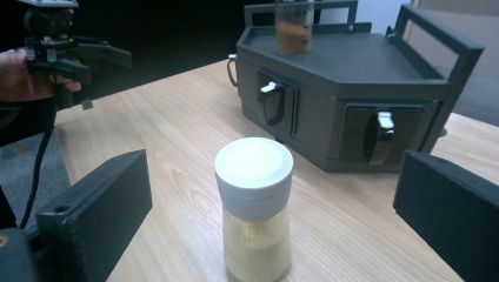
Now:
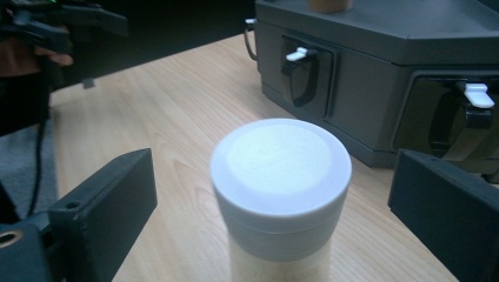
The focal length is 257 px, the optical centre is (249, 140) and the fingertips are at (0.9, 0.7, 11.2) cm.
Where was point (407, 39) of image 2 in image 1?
[339, 82]
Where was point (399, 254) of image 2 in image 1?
[342, 231]
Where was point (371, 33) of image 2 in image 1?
[319, 75]
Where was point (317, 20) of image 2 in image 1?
[282, 64]
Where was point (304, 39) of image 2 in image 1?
[273, 76]
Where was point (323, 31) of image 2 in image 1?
[288, 70]
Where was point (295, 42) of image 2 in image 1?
[267, 78]
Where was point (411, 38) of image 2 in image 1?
[341, 82]
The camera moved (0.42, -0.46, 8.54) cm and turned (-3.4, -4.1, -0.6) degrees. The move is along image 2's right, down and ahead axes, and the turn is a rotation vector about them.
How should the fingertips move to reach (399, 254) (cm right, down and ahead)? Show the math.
Match in image 1: (342, 231)
Lens distortion: small
Corrected for the turn = (342, 231) rotated by (3.4, 4.1, 0.6) degrees = (360, 218)
Shift in x = 360 − 399 = -39 px
Pixels from centre = 360 − 249 = 111 px
Depth = (focal length × move right − pixels from centre × move ahead) ÷ shift = (257 × 0.42 − 111 × 8.54) ÷ (-39) = (107.94 − 947.94) ÷ (-39) = -840 ÷ (-39) = 21.5 cm
Right of the camera ≈ 12.7 cm
Down from the camera ≈ 9.6 cm
From the fingertips = (right, down, depth) − fingertips = (12.7, 9.6, 21.5) − (0.9, 0.7, 11.2) = (11.8, 8.9, 10.3) cm
Would the fingertips close on that exact spot? no
